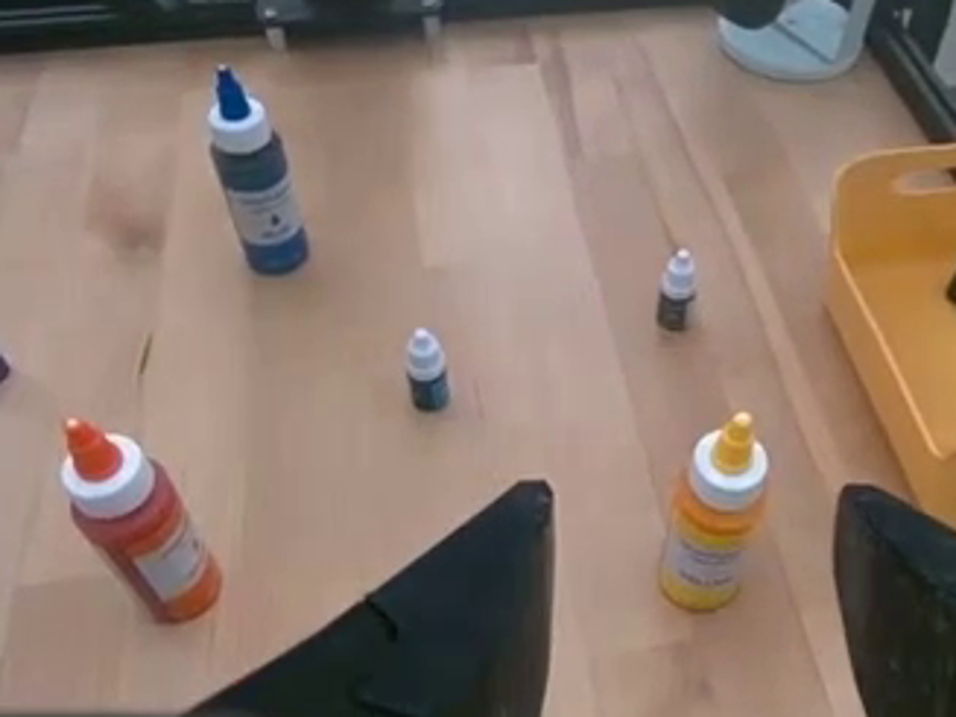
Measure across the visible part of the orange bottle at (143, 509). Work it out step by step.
Real size ≈ 3.2 cm
Edges: (101, 546), (172, 485)
Size in the image = sqrt((172 - 101)^2 + (546 - 485)^2) = 94 px
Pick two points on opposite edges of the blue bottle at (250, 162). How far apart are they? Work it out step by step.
Real size ≈ 11.2 cm
Edges: (224, 67), (282, 273)
Size in the image = sqrt((282 - 224)^2 + (273 - 67)^2) = 214 px
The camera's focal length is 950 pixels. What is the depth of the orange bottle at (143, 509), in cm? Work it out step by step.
Depth = focal length * real size / size in the image = 950 * 3.2 / 94 = 32.3 cm
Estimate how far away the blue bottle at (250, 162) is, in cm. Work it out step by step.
Depth = focal length * real size / size in the image = 950 * 11.2 / 214 = 49.7 cm
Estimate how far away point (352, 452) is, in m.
0.452
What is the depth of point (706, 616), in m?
0.408
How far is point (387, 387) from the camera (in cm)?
47.7
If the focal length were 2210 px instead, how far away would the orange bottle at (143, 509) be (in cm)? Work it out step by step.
Depth = focal length * real size / size in the image = 2210 * 3.2 / 94 = 75.2 cm
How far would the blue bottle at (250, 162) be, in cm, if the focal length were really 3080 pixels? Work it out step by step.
Depth = focal length * real size / size in the image = 3080 * 11.2 / 214 = 161.2 cm
